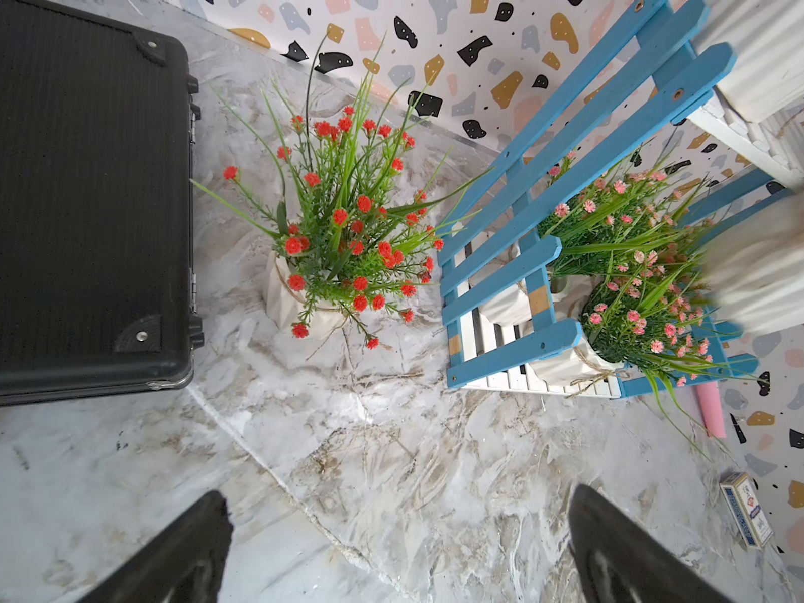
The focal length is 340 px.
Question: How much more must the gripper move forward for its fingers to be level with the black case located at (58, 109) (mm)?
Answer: About 217 mm, forward only.

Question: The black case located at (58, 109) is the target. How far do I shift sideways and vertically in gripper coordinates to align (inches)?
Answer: Shift 9.6 in left and 4.0 in up.

